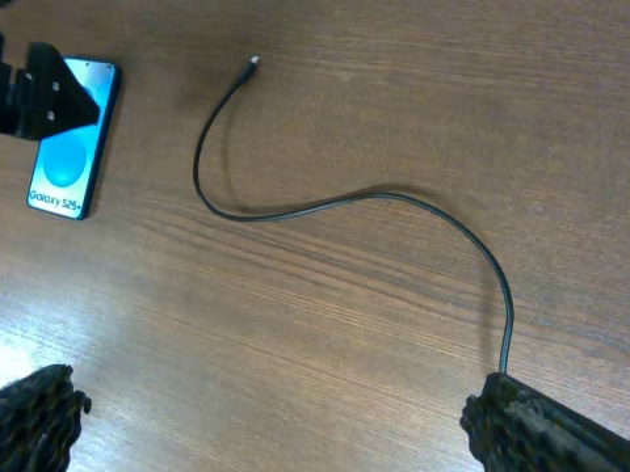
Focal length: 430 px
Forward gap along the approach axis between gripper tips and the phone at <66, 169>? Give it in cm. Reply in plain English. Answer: The forward offset of the phone at <66, 169> from the gripper's fingertips along the gripper's axis is 34.0 centimetres.
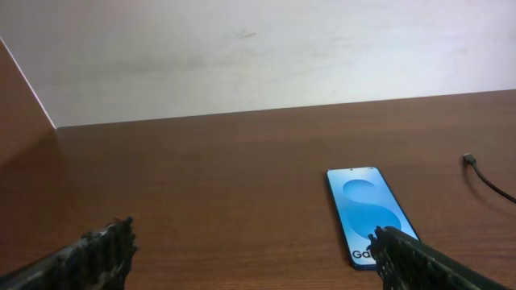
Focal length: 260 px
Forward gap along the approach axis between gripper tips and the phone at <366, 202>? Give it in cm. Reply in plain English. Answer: The forward offset of the phone at <366, 202> from the gripper's fingertips along the gripper's axis is 19.0 centimetres.
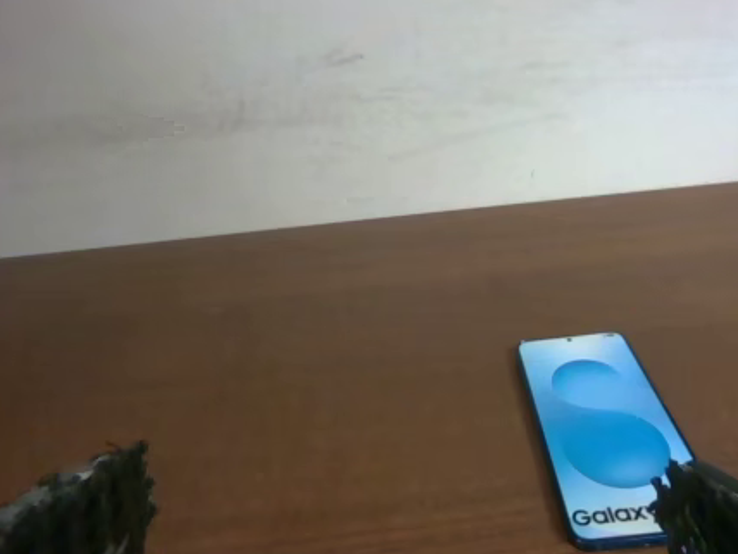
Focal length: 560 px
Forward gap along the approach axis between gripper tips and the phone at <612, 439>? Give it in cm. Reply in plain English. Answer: The forward offset of the phone at <612, 439> from the gripper's fingertips along the gripper's axis is 17.3 centimetres.
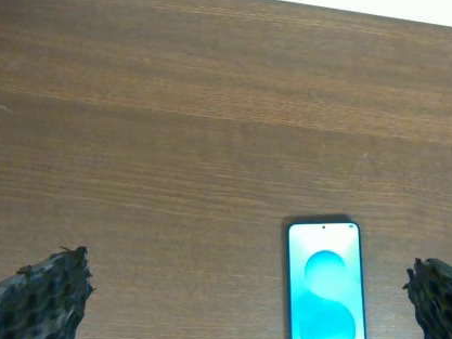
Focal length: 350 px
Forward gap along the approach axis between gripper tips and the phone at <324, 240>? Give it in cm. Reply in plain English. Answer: The forward offset of the phone at <324, 240> from the gripper's fingertips along the gripper's axis is 21.0 centimetres.
